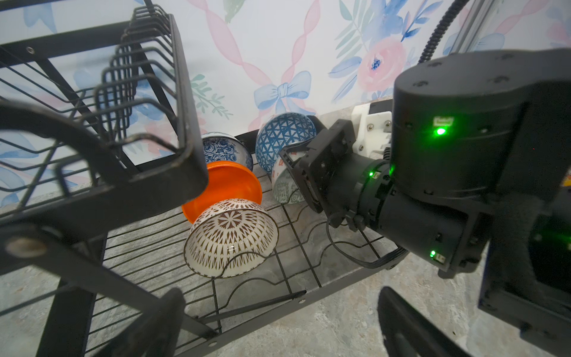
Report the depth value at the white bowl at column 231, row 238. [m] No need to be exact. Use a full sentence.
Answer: Looking through the camera, the white bowl at column 231, row 238 is about 0.29 m away.
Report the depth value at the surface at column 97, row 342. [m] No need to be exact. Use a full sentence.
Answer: Looking through the camera, the surface at column 97, row 342 is about 0.25 m away.
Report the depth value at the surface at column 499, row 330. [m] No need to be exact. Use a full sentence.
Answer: Looking through the camera, the surface at column 499, row 330 is about 0.23 m away.
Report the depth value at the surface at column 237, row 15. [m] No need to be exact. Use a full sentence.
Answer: Looking through the camera, the surface at column 237, row 15 is about 0.36 m away.
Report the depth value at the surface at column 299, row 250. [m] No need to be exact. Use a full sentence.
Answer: Looking through the camera, the surface at column 299, row 250 is about 0.31 m away.
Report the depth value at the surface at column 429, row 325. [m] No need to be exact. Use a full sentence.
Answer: Looking through the camera, the surface at column 429, row 325 is about 0.07 m away.
